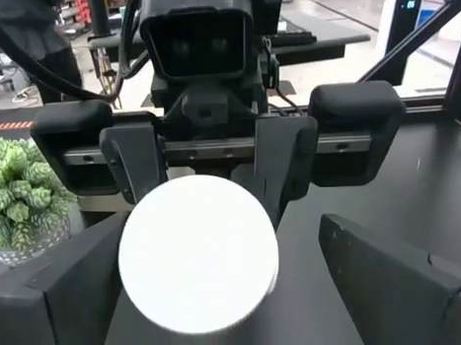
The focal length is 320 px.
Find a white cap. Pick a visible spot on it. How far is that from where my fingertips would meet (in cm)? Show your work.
Where the fingertips would meet: at (228, 226), depth ~ 11.0 cm
White cap: at (198, 249), depth ~ 8.8 cm
Ahead = object depth - fingertip depth = 8.8 - 11.0 = -2.2 cm
Right of the fingertips ~ -1.0 cm
Down from the fingertips ~ 0.3 cm
Straight-line distance = sqrt(ahead**2 + right**2 + down**2) = sqrt((-2.2)**2 + (-1.0)**2 + 0.3**2) = 2.4 cm
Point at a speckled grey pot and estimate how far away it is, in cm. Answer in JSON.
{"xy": [12, 257], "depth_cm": 35.6}
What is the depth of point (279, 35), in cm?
84.8
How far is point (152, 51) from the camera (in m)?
0.155
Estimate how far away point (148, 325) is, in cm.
30.4
